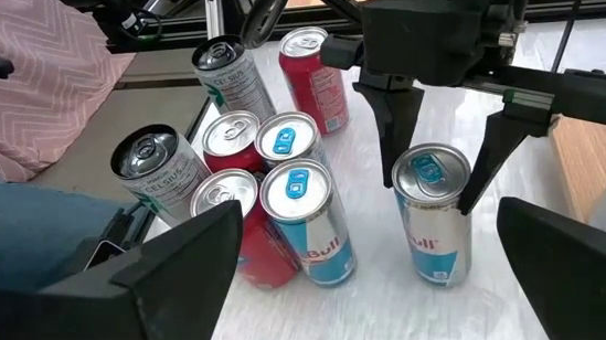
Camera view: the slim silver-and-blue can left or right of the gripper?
right
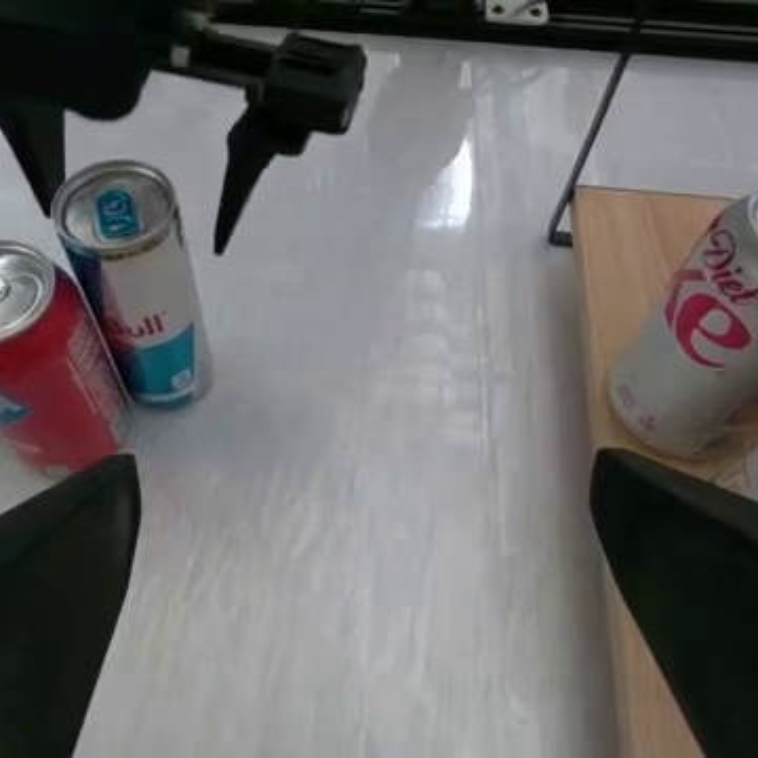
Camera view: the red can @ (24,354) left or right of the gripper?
left
